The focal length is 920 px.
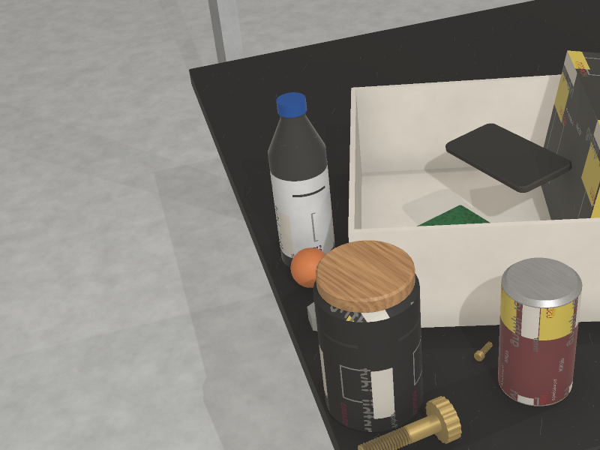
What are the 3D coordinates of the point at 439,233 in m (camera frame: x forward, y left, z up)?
(0.851, -0.129, -0.008)

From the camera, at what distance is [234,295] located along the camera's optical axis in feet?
7.110

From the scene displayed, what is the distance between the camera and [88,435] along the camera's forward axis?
1843mm

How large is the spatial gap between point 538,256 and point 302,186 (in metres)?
0.248

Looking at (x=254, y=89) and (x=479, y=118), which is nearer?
(x=479, y=118)

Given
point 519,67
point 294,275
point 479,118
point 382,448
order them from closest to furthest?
point 382,448 → point 294,275 → point 479,118 → point 519,67

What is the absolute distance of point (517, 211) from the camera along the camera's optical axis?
1.061 metres

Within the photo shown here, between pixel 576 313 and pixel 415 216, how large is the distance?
0.331 meters

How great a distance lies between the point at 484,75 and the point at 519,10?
25.1 cm

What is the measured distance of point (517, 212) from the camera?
3.473 ft

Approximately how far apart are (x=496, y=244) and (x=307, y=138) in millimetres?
220

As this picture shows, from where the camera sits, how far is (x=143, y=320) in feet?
6.963

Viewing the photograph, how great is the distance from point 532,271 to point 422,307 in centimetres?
15.1

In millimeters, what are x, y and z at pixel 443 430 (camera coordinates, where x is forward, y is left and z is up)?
(780, -122, -174)

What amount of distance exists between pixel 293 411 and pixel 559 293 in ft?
3.795

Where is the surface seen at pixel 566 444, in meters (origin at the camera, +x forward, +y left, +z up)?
(0.780, -0.226, -0.186)

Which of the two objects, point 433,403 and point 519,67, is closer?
point 433,403

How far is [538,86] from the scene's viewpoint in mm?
1081

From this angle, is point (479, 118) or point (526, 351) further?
point (479, 118)

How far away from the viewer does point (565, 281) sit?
30.14 inches

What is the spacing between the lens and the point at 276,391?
74.51 inches

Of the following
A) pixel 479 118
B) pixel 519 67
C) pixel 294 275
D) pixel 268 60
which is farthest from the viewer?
pixel 268 60

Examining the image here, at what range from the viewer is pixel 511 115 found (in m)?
1.104
